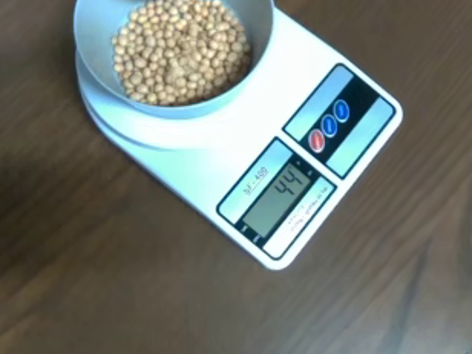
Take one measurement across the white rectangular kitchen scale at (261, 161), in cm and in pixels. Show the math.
Actual size ~ 15.2 cm
Edges: (164, 183), (294, 22)
Size in pixels = sqrt((294 - 164)**2 + (183 - 22)**2) = 207 px
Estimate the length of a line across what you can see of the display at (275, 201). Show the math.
Actual size ~ 5.2 cm
Edges: (253, 229), (300, 171)
Size in pixels = sqrt((300 - 253)**2 + (229 - 171)**2) = 75 px
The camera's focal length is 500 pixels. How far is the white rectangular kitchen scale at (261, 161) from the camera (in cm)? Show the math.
Distance = focal length * actual size / size in pixels = 500 * 15.2 / 207 = 36.7 cm
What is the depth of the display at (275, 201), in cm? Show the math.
Distance = focal length * actual size / size in pixels = 500 * 5.2 / 75 = 34.7 cm
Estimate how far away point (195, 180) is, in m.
0.337
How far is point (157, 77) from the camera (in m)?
0.322
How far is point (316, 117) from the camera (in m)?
0.350
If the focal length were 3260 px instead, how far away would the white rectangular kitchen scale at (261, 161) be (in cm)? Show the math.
Distance = focal length * actual size / size in pixels = 3260 * 15.2 / 207 = 239.4 cm
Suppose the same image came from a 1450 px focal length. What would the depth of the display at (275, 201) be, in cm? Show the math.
Distance = focal length * actual size / size in pixels = 1450 * 5.2 / 75 = 100.5 cm
